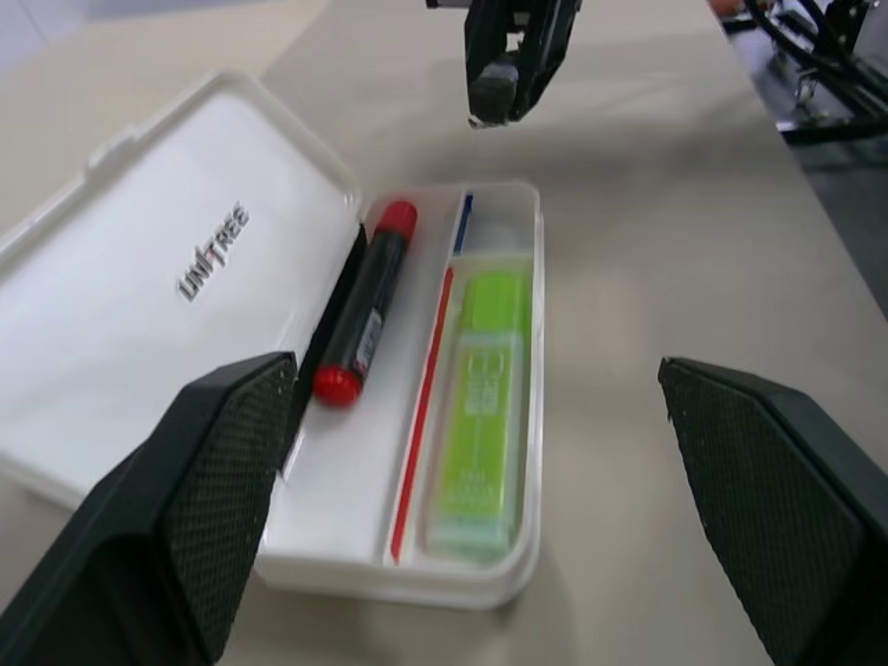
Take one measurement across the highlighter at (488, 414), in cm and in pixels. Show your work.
Real span ≈ 2.3 cm
Opposite edges: (449, 408), (520, 419)
Span in the image = sqrt((520 - 449)^2 + (419 - 408)^2) = 72 px
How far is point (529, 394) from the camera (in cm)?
17.9
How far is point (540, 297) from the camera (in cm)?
21.4
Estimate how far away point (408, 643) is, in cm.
13.8
